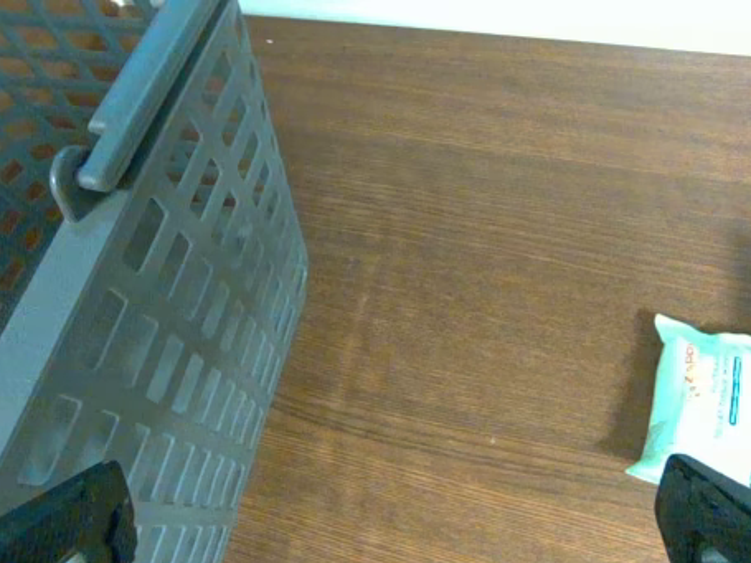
(1) Distance between end-effector fingertips and the grey plastic basket at pixel (126, 377), in millimetres? Format: JSON
Solution: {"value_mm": 139}
